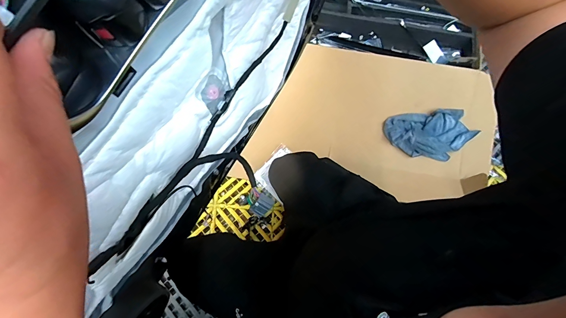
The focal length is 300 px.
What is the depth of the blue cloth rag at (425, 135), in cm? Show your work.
Edges: (389, 143), (480, 130)
Real size ≈ 32.6 cm
Apparent size = √((480 − 389)² + (143 − 130)²) = 92 px
Distance from the camera = focal length × real size ÷ apparent size = 300 × 32.6 ÷ 92 = 106.3 cm
